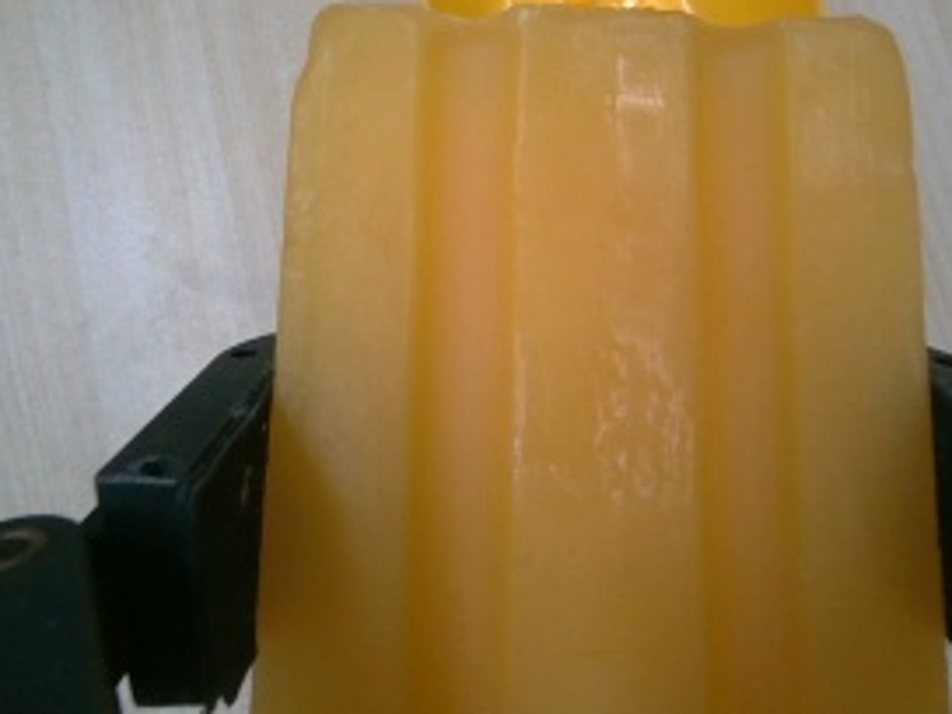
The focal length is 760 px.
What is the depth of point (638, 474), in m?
0.07
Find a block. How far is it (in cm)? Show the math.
Location: (607, 407)
Endpoints: (278, 371), (925, 371)
Size in pixels = 925 - 278 = 647 px
Real size ≈ 6.7 cm
Distance from the camera = focal length × real size / size in pixels = 760 × 6.7 / 647 = 7.9 cm
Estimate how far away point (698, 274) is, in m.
0.08
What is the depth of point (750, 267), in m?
0.08
